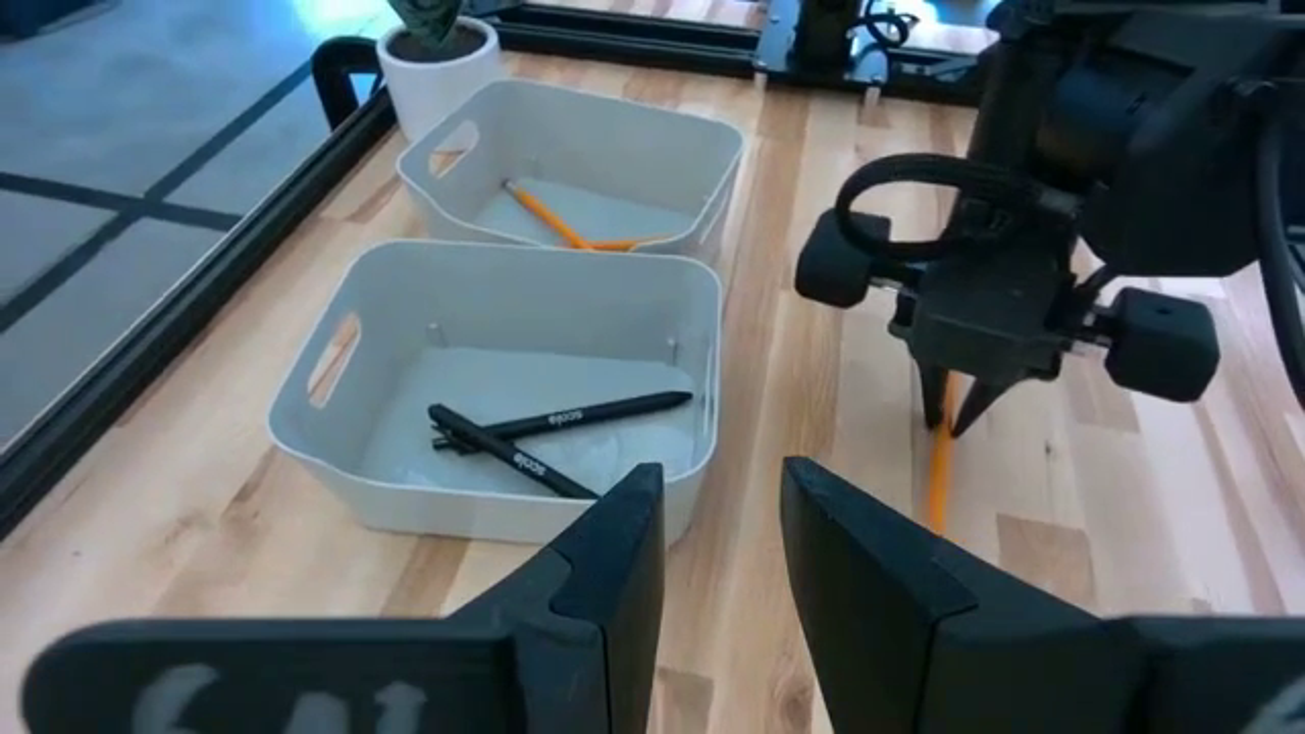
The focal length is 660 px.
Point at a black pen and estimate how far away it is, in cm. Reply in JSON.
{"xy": [459, 427], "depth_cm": 35.2}
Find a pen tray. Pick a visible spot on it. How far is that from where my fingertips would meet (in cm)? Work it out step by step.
Where the fingertips would meet: at (720, 489), depth ≈ 11.0 cm
Pen tray: at (510, 333), depth ≈ 39.9 cm
Ahead = object depth - fingertip depth = 39.9 - 11.0 = 28.9 cm
Right of the fingertips ≈ -10.0 cm
Down from the fingertips ≈ -4.3 cm
Distance = √(ahead² + right² + down²) = √(28.9² + (-10.0)² + (-4.3)²) = 30.9 cm
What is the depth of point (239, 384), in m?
0.394
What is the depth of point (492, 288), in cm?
37.6
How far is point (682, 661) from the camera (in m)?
0.297
